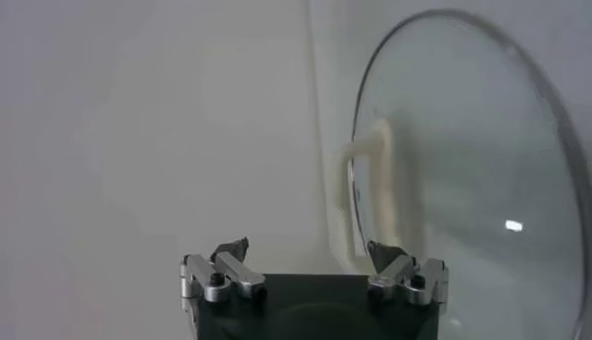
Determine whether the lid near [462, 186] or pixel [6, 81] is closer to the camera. Pretty sure it's the lid near [462, 186].
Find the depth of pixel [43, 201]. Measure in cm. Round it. Roughly 54 cm from the viewpoint.
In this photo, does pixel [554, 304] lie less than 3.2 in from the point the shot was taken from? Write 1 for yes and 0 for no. 0
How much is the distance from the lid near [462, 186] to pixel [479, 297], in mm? About 73 mm.
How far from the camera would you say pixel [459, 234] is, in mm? About 208 mm from the camera.
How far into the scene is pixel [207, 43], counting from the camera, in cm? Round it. Roughly 53 cm.
